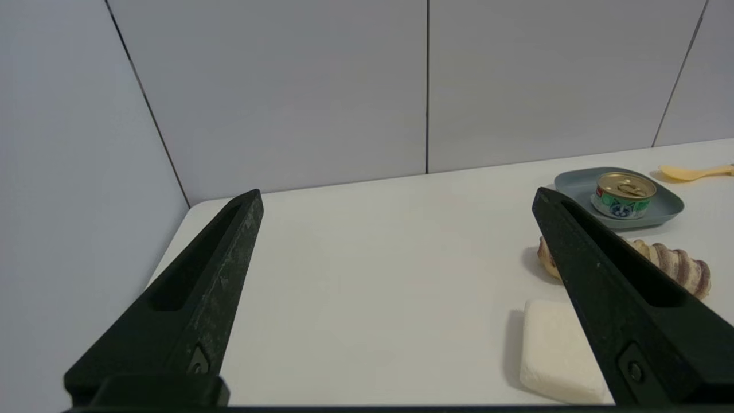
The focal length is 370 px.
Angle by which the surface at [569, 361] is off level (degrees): 2
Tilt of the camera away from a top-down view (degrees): 58
